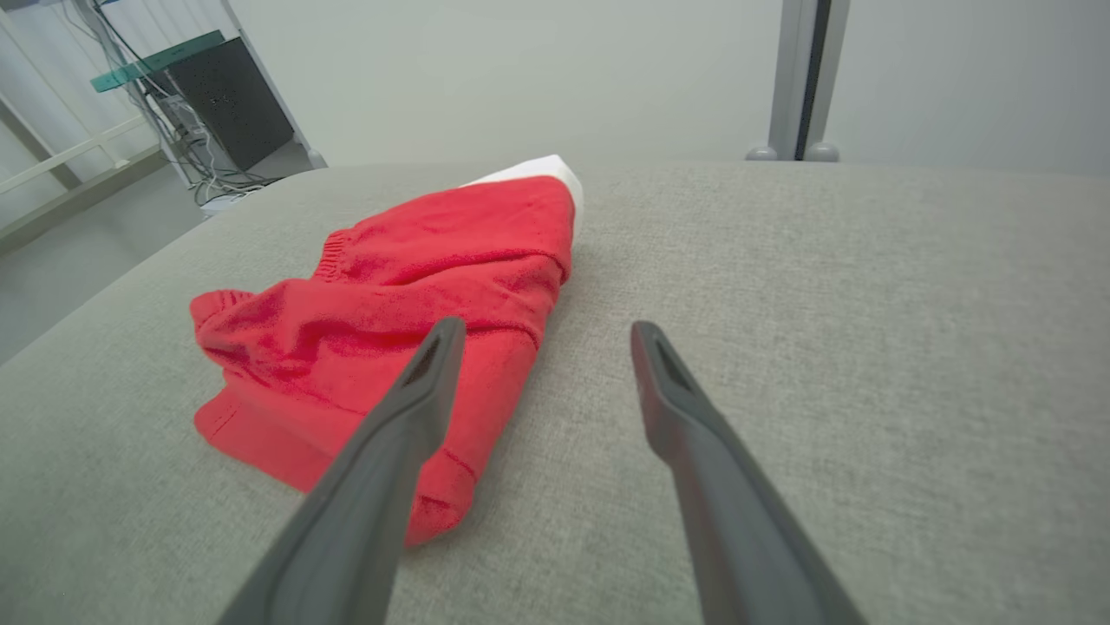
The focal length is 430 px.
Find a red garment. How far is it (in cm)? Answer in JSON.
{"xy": [460, 254], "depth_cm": 18.5}
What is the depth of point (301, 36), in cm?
76.7
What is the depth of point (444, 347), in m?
0.092
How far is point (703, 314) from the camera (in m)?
0.190
